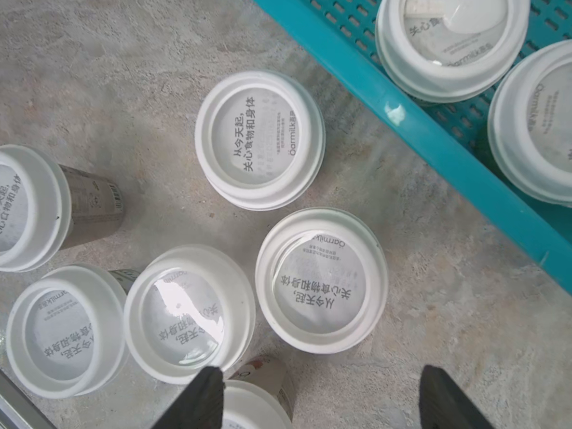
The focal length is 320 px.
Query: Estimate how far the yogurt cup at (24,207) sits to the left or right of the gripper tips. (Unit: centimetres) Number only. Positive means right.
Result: -17.9
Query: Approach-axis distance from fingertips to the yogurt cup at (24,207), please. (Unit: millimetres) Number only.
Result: 106
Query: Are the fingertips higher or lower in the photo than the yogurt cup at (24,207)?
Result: lower
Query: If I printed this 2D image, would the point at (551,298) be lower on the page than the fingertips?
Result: no
